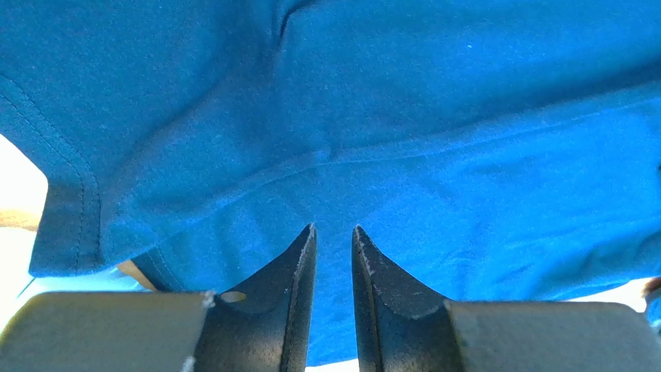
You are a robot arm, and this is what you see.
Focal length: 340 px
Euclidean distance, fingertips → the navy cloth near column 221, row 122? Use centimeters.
7.0
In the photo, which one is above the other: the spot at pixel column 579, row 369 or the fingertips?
the fingertips
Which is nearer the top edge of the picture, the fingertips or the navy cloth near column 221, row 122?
the navy cloth near column 221, row 122
